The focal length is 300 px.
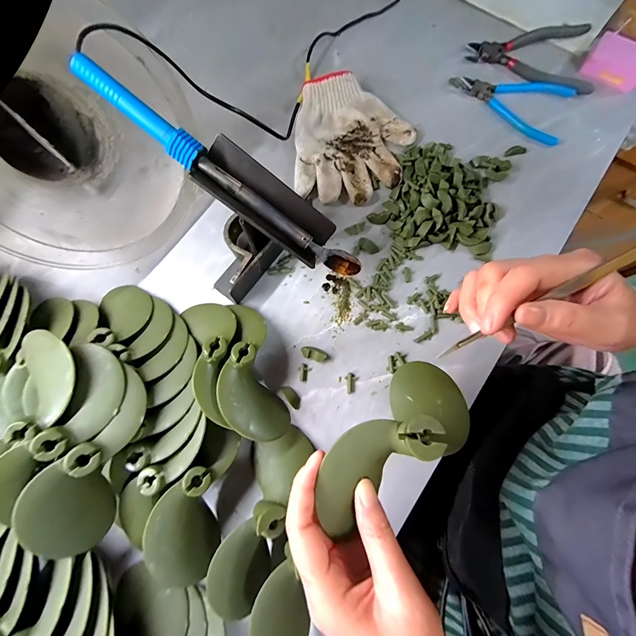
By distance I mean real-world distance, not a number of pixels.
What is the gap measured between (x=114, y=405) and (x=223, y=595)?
180 millimetres

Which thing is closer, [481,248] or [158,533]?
[158,533]

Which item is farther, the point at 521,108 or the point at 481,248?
the point at 521,108

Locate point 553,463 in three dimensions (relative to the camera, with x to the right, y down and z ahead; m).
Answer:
(0.201, 0.125, 0.261)

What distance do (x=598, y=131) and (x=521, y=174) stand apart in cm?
14.0

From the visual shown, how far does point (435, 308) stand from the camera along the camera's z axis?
1.123 feet

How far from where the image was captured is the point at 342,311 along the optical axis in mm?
350

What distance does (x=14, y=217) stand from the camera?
0.26 m

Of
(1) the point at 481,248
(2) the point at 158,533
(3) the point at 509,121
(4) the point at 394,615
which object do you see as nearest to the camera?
(4) the point at 394,615

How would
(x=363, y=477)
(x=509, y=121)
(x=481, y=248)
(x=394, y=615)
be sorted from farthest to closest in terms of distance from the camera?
(x=509, y=121) → (x=481, y=248) → (x=363, y=477) → (x=394, y=615)

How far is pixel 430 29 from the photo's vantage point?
0.47 metres

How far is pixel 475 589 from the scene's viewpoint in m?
0.30

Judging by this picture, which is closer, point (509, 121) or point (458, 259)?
point (458, 259)

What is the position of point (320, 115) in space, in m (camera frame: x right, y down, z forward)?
(0.003, -0.271, 0.408)

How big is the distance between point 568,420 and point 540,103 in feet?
1.39

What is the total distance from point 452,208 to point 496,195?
0.232ft

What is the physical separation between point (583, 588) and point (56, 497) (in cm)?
36.5

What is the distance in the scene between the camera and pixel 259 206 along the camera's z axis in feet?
0.93

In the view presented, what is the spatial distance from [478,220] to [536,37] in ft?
1.08

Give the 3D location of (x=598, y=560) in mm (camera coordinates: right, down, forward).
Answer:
(153, 132, 166)

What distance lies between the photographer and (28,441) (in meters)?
0.23

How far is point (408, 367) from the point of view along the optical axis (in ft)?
0.90

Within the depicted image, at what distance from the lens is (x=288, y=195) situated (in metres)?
0.29
